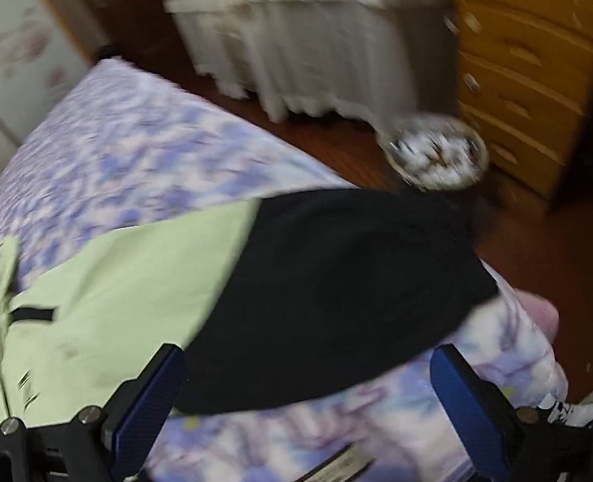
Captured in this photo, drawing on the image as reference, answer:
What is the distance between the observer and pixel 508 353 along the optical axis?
174 mm

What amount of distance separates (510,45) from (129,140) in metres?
0.763

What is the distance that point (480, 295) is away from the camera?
0.194m

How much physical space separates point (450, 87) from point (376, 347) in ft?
2.934

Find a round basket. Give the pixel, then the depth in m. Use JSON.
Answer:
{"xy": [439, 152], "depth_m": 0.655}

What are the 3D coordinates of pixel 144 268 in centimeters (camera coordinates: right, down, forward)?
(-15.8, 2.7, 30.9)

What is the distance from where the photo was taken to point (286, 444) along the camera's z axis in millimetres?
193

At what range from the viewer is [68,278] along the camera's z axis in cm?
35.7

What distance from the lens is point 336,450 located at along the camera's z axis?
0.594 ft

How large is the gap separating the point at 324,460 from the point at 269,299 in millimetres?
128

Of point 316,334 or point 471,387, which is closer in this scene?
point 471,387

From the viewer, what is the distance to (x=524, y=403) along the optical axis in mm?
160

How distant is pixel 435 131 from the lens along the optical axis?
0.673 m

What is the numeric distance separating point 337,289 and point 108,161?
46.9 cm

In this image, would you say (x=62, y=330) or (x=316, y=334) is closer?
(x=316, y=334)

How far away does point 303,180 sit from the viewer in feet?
1.044

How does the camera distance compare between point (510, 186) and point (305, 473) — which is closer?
point (305, 473)

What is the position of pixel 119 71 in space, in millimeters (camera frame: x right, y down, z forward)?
(-542, -523, 782)
